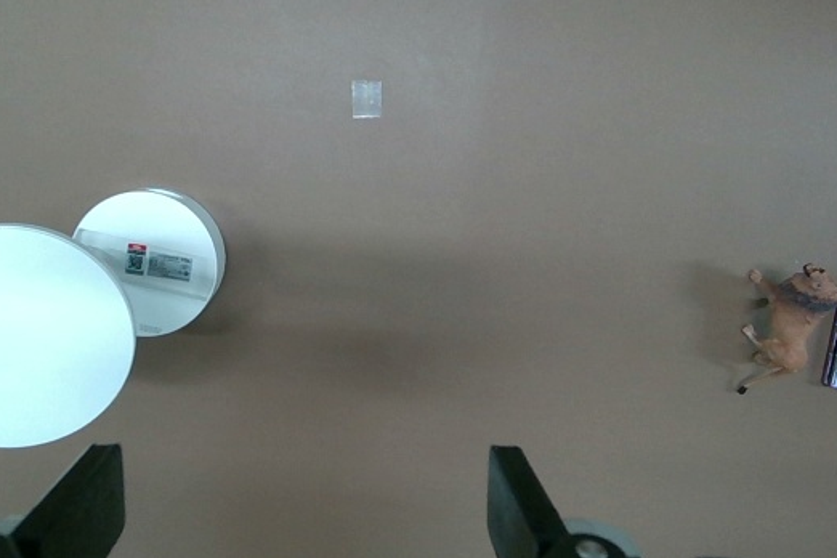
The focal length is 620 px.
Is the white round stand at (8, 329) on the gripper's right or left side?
left
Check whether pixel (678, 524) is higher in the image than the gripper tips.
no
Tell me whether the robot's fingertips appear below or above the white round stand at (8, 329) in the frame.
below
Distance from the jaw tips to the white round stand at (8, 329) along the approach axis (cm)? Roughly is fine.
14
